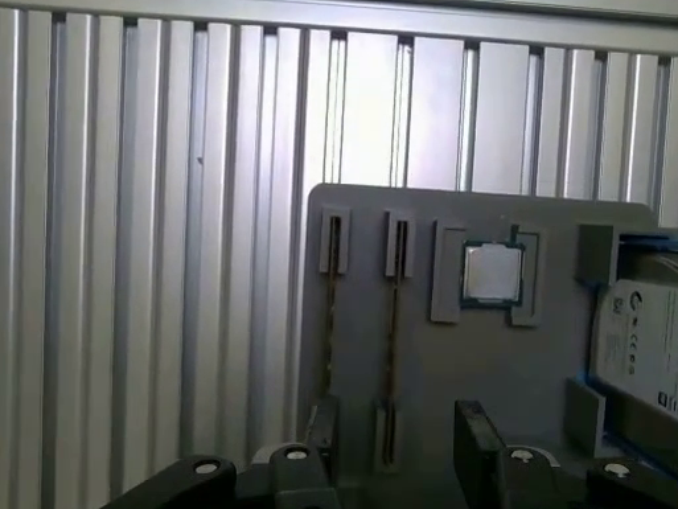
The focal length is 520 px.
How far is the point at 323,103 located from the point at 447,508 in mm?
251

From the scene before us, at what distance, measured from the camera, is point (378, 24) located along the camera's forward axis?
30.1cm

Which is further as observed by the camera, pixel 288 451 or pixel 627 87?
pixel 627 87

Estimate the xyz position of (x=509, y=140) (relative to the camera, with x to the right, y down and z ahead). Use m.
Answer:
(0.101, -0.068, 0.305)

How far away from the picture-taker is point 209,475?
0.101m

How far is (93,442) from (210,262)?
0.128 metres

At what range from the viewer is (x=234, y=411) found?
12.33 inches

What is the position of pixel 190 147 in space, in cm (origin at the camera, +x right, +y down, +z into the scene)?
(-8.5, -6.2, 30.5)

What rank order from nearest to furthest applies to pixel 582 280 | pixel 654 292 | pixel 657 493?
1. pixel 657 493
2. pixel 654 292
3. pixel 582 280

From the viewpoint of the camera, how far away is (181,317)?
309 millimetres

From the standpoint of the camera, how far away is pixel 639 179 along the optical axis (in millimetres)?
308

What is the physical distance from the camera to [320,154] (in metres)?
0.305

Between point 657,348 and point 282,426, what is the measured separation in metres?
0.207

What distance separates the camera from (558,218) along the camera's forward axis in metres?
0.300

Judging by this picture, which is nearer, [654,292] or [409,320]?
[654,292]

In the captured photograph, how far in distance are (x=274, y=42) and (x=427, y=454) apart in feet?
0.844

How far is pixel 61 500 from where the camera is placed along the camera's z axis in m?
0.315
